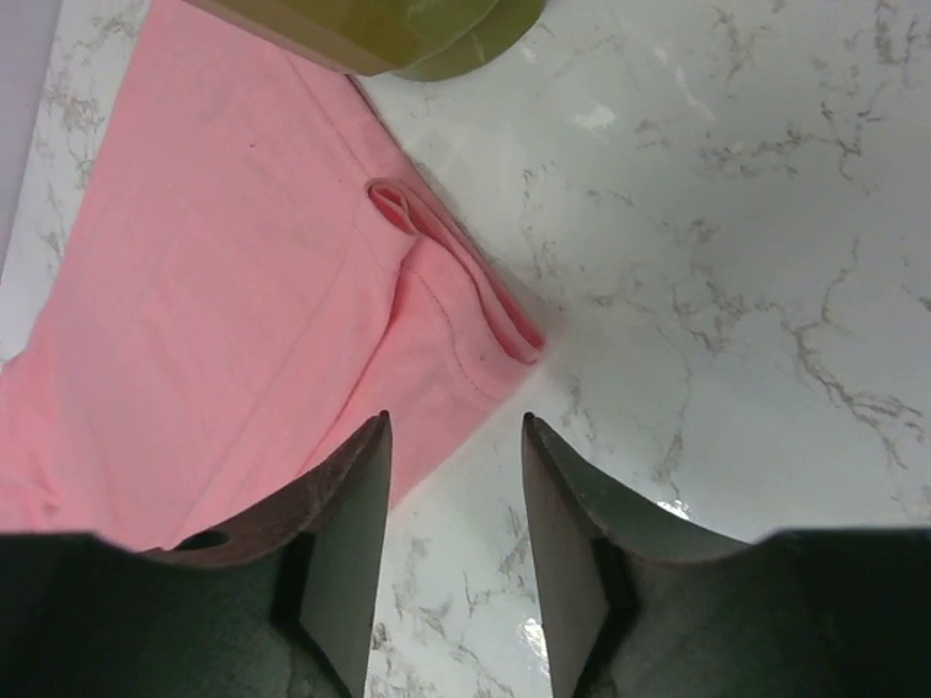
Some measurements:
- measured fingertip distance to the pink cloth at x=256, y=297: 6.6 in.
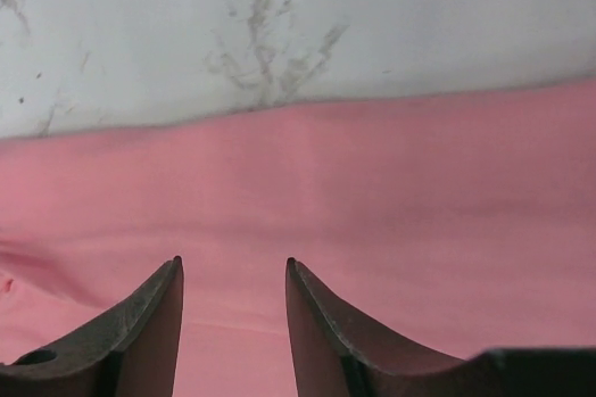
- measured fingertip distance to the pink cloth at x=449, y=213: 4.1 in.
